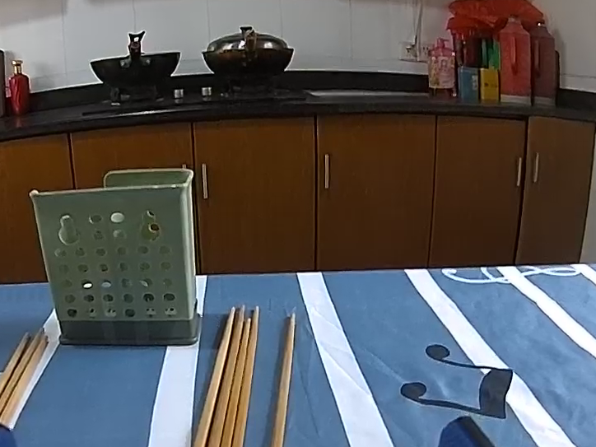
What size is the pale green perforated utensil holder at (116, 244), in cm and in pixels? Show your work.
Real size ≈ 15.5 cm
Edges: (110, 172), (118, 343)
Size in the image = √((118 − 110)² + (343 − 172)²) = 171 px
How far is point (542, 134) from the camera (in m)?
1.525
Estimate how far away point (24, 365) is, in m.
0.405
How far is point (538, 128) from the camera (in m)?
1.516
